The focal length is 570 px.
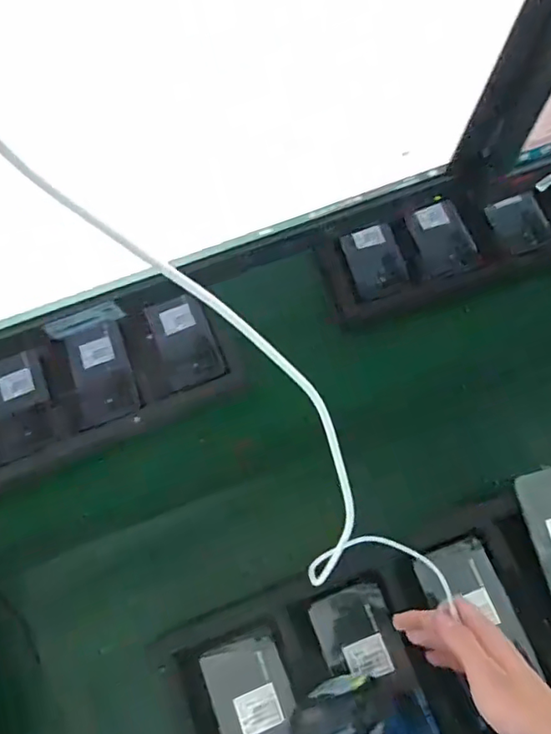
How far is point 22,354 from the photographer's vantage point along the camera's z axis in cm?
79.2

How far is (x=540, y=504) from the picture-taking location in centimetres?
57.2

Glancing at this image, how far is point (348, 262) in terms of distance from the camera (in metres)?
0.825

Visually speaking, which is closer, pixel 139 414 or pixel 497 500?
pixel 497 500

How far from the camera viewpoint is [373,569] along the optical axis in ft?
1.913

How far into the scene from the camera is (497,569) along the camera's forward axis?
0.574 meters

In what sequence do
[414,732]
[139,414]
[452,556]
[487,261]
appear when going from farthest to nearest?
[487,261]
[139,414]
[452,556]
[414,732]

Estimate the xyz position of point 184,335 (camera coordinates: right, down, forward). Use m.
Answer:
(-0.124, -0.044, 0.789)

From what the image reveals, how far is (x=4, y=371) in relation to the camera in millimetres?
788

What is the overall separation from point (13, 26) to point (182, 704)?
560mm

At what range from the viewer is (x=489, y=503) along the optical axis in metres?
0.588

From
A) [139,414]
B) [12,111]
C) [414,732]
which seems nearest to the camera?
[12,111]

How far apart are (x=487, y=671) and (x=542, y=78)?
405 mm

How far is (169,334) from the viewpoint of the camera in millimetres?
792

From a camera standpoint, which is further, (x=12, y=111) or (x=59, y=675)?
(x=59, y=675)

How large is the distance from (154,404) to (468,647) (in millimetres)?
463

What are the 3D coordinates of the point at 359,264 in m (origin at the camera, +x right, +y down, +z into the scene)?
(0.125, -0.152, 0.830)

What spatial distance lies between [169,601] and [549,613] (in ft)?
1.381

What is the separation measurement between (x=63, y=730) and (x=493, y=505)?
51.8cm

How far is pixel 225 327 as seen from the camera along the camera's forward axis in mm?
782

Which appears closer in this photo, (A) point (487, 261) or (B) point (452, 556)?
(B) point (452, 556)

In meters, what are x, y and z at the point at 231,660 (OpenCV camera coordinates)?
(-0.043, 0.292, 0.565)

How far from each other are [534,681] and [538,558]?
0.164 metres
